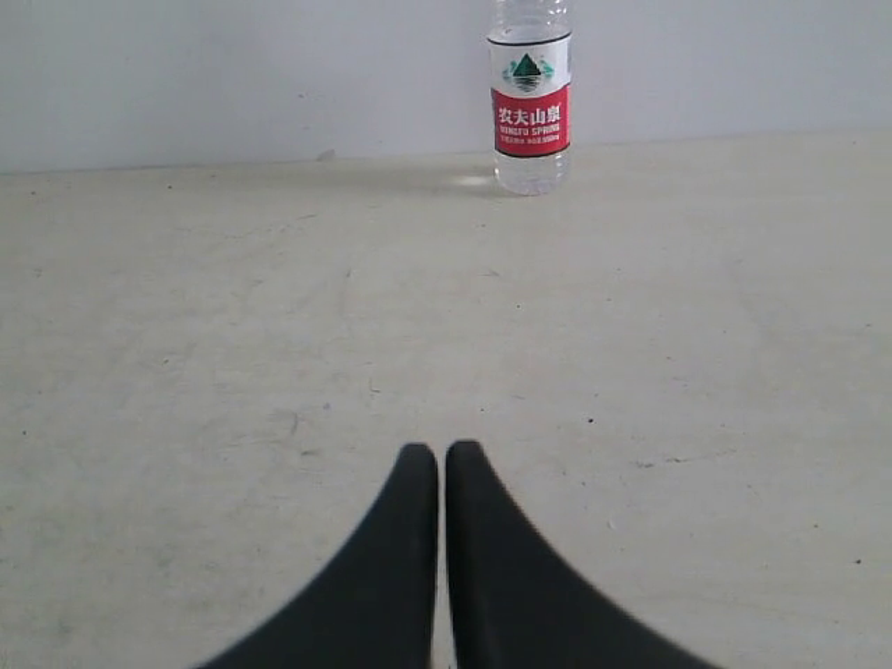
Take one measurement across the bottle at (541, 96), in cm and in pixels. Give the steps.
Actual size ≈ 5.8 cm
Opposite edges: (493, 98), (568, 95)
Size in the image = √((568 − 493)² + (98 − 95)²) = 75 px
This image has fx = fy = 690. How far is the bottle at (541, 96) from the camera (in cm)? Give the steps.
Depth = focal length × actual size ÷ size in the image = 690 × 5.8 ÷ 75 = 53.4 cm
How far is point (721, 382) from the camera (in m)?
0.38
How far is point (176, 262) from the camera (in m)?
0.55
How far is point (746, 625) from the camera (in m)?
0.27
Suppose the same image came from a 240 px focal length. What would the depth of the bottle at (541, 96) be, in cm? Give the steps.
Depth = focal length × actual size ÷ size in the image = 240 × 5.8 ÷ 75 = 18.6 cm
